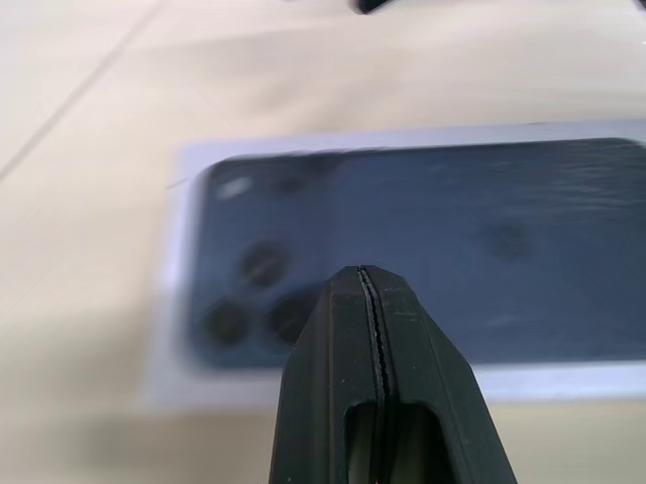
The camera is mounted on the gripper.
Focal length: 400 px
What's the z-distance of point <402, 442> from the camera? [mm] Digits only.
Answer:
60
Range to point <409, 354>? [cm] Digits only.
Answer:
6.3
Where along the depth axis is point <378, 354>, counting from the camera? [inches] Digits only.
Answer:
2.5
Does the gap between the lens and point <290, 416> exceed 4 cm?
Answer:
yes
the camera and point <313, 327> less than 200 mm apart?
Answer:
yes
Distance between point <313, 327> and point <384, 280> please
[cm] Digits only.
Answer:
1.8
